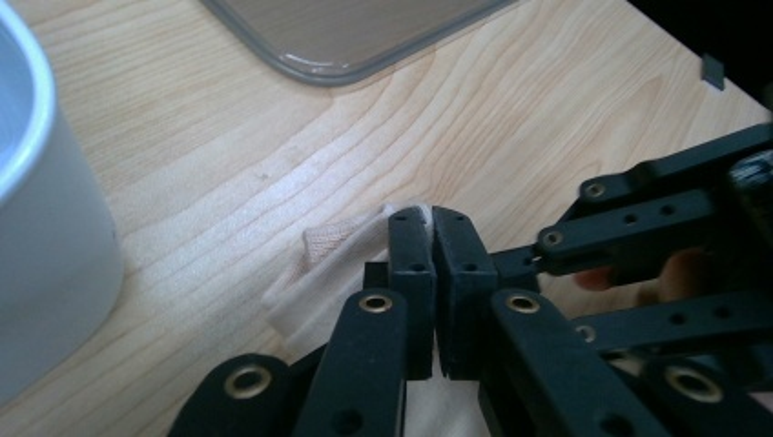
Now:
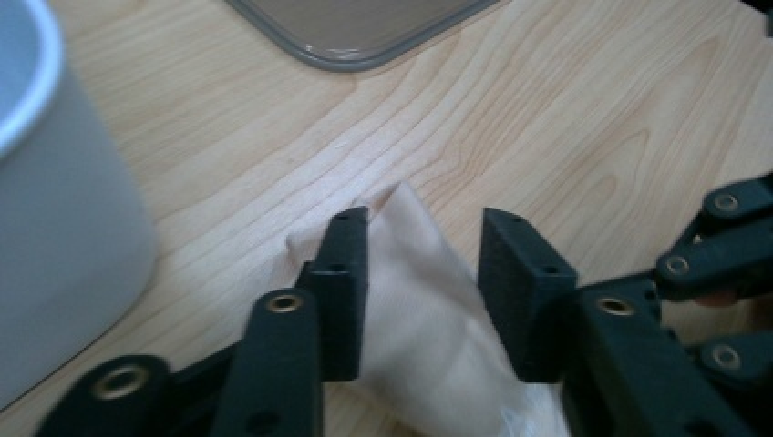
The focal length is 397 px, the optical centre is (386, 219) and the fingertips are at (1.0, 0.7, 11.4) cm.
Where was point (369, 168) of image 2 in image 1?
[343, 187]
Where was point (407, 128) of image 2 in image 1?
[381, 148]
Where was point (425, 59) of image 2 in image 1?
[401, 78]
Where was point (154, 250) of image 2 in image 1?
[122, 267]
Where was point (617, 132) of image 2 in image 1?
[573, 162]
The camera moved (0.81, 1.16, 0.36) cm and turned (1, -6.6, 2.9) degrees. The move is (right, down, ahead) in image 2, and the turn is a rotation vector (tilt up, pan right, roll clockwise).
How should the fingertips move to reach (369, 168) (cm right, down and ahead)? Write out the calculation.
Match in image 1: (343, 187)
Lens distortion: small
With the camera's turn undone = (343, 187) rotated by (-1, 6.6, -2.9) degrees = (388, 195)
Parallax in y = 195 - 168 = 27 px
Pixels from centre = 195 - 219 = -24 px
Depth = (focal length * move down - pixels from centre * move ahead) / parallax = (397 * 1.16 - (-24) * 0.36) / 27 = (460.52 - (-8.64)) / 27 = 469.16 / 27 = 17.4 cm
Right of the camera = (x - centre x) * depth / focal length = (369 - 386) * 17.4 / 397 = -0.7 cm
Down from the camera = (y - centre y) * depth / focal length = (168 - 219) * 17.4 / 397 = -2.2 cm
Offset = (right, down, depth) - fingertips = (-0.7, -2.2, 17.4) - (1.0, 0.7, 11.4) = (-1.7, -2.9, 6.0) cm
If I closed now, would that point be between the fingertips? no
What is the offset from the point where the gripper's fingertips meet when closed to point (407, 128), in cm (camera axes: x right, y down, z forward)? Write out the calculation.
Match in image 1: (381, 148)
Lens distortion: small
With the camera's turn undone = (381, 148) rotated by (-1, 6.6, -2.9) degrees = (423, 154)
Parallax in y = 154 - 128 = 26 px
Pixels from centre = 154 - 219 = -65 px
Depth = (focal length * move down - pixels from centre * move ahead) / parallax = (397 * 1.16 - (-65) * 0.36) / 26 = (460.52 - (-23.4)) / 26 = 483.92 / 26 = 18.6 cm
Right of the camera = (x - centre x) * depth / focal length = (407 - 386) * 18.6 / 397 = 1.0 cm
Down from the camera = (y - centre y) * depth / focal length = (128 - 219) * 18.6 / 397 = -4.3 cm
Offset = (right, down, depth) - fingertips = (1.0, -4.3, 18.6) - (1.0, 0.7, 11.4) = (0.0, -5.0, 7.2) cm
If I closed now, would that point be between the fingertips? no
